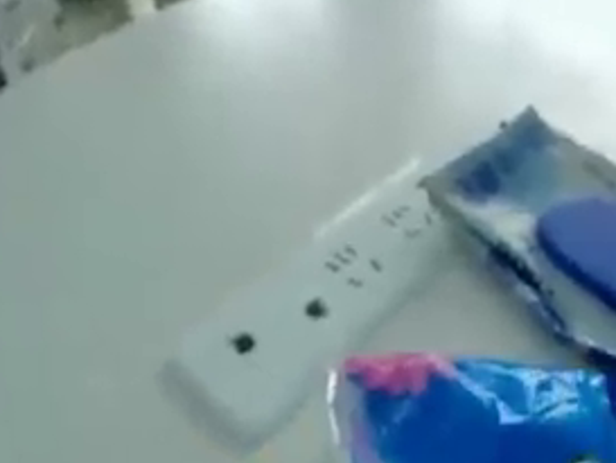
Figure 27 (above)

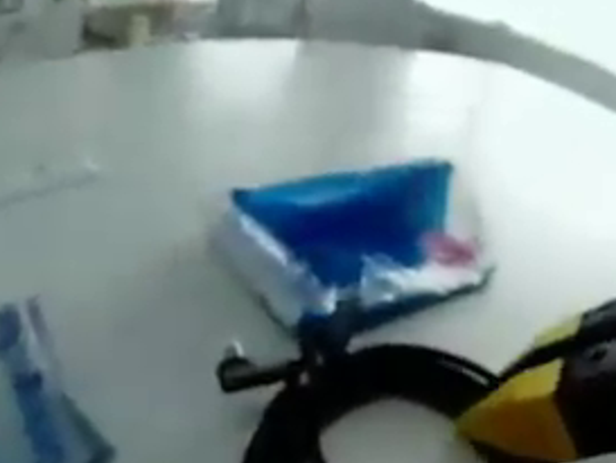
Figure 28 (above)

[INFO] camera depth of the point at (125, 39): 336.5 centimetres
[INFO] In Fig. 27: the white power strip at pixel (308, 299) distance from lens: 20.8 centimetres
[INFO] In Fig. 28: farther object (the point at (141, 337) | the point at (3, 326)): the point at (141, 337)
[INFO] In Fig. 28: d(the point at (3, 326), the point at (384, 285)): 16.3 centimetres
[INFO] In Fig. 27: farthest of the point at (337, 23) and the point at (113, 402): the point at (337, 23)
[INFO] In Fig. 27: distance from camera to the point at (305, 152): 29.8 centimetres
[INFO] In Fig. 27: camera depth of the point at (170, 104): 37.8 centimetres
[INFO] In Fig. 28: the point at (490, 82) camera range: 106.2 centimetres
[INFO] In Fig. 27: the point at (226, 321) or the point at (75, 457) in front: the point at (75, 457)
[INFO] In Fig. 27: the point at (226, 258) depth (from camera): 23.4 centimetres
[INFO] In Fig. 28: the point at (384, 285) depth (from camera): 21.3 centimetres
